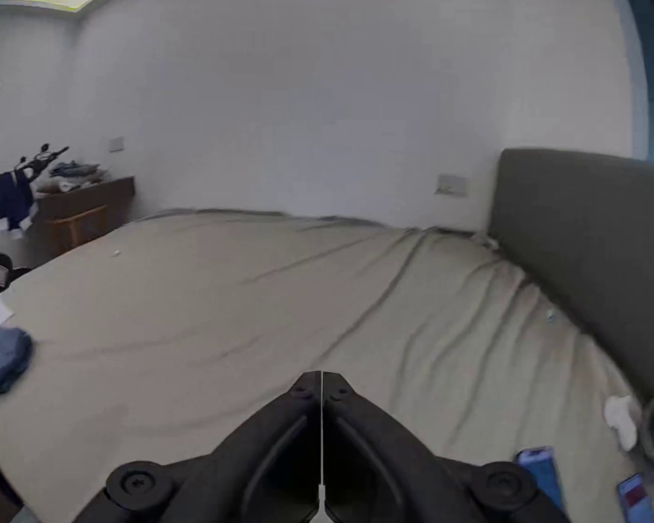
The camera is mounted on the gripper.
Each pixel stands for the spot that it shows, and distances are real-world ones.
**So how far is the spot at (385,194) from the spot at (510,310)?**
0.90 metres.

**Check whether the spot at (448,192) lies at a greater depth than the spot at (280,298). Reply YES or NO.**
YES.

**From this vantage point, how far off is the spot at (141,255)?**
0.83 metres.

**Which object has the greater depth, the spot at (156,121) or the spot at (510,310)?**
The spot at (156,121).

